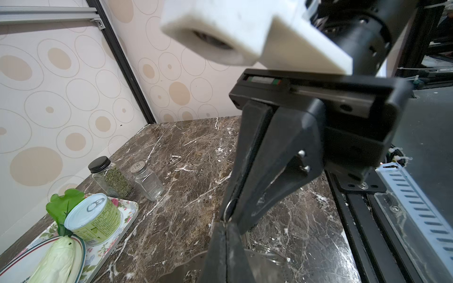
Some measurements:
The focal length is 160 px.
Prompt: whats closer to the camera the dark-lidded jar @ (107, 175) or the green can @ (93, 219)
Response: the green can

Prompt: How far is the floral tray @ (98, 252) from me, looking through this camera?
Response: about 307 mm

Prompt: What is the longest measurement of the dark-lidded jar @ (107, 175)?
Response: about 112 mm

